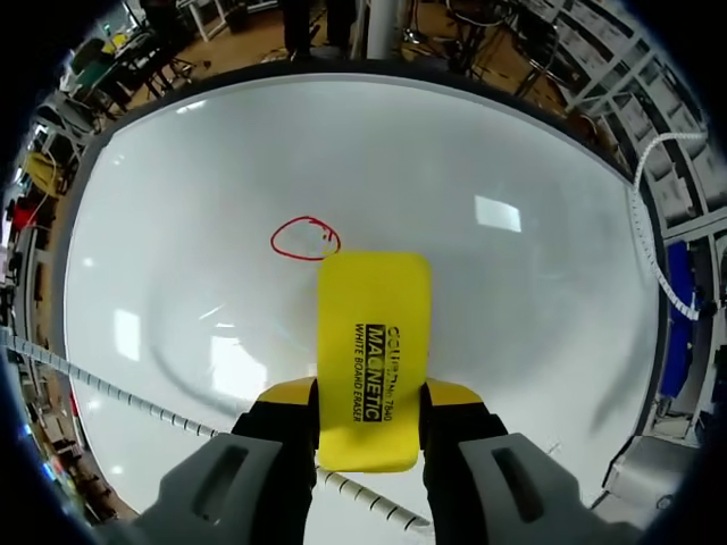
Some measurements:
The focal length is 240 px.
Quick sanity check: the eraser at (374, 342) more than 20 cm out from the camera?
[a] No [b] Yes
a
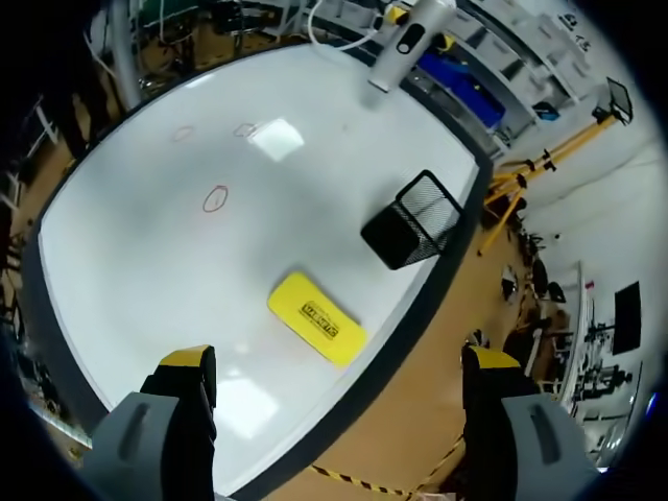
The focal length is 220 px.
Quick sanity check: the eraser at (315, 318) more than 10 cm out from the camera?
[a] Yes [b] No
a
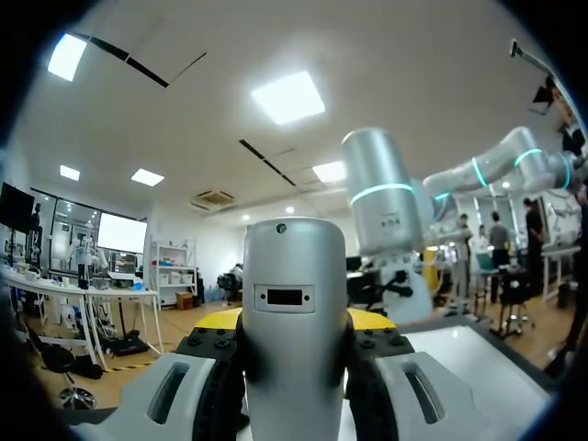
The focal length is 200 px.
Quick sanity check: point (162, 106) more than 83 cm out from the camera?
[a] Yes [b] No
a
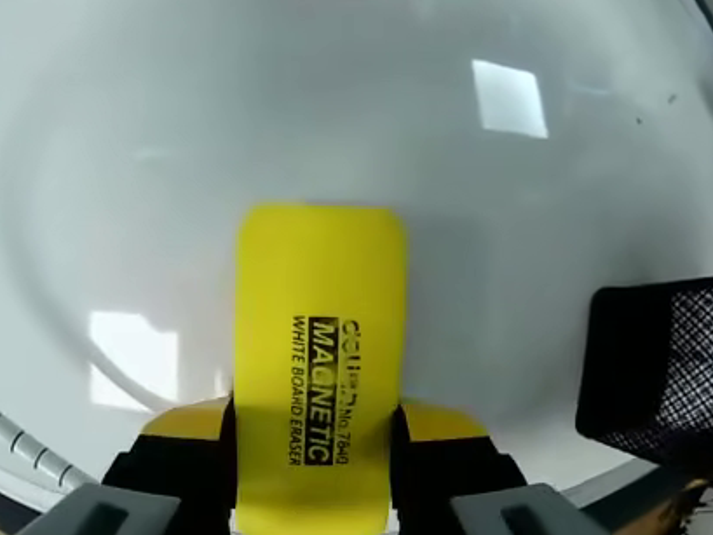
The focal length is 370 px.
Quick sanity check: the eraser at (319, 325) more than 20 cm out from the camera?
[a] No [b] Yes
a
